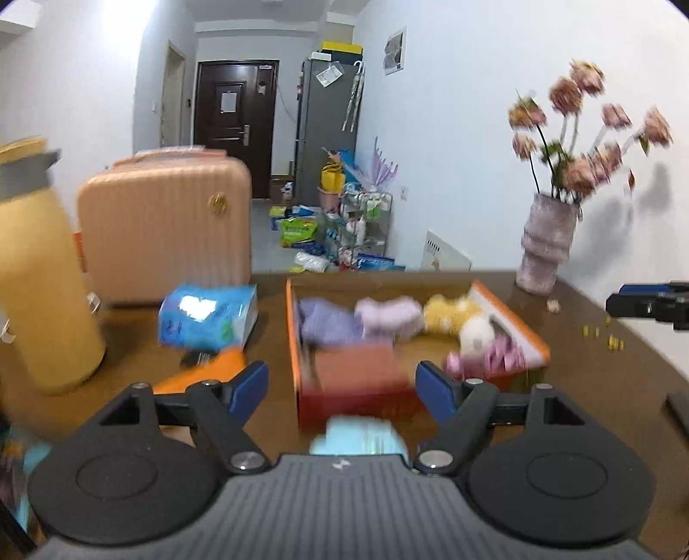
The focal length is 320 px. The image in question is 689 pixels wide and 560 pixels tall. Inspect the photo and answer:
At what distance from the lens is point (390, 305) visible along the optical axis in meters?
0.490

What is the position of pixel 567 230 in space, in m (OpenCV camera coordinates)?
(0.515, -0.132, 0.601)

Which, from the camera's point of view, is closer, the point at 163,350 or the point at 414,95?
the point at 163,350

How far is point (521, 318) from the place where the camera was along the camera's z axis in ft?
1.903

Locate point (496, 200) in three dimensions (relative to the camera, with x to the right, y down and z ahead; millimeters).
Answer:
(600, -342, 1130)

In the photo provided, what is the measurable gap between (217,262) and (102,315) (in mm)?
241

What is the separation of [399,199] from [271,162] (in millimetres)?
2952

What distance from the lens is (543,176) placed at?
0.872 meters

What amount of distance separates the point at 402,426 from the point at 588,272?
2.523 feet

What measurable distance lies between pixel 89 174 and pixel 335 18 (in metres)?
2.952

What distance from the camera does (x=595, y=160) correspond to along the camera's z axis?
476 mm

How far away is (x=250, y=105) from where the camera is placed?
3835mm

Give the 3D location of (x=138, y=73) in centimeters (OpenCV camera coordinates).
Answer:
(-160.6, -167.3, 171.0)

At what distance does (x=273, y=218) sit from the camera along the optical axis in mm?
3197

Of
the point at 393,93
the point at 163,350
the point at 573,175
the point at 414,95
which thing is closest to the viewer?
the point at 163,350

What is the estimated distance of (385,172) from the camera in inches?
86.79

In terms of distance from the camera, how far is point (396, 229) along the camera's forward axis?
6.816ft

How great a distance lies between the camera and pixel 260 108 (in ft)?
12.793

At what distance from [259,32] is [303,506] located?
4959mm

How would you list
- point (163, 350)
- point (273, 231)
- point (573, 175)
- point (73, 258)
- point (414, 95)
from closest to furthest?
point (73, 258), point (163, 350), point (573, 175), point (414, 95), point (273, 231)

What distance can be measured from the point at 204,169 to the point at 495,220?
1085 millimetres

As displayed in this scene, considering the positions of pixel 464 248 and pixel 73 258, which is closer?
pixel 73 258

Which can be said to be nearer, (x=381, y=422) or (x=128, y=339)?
(x=381, y=422)
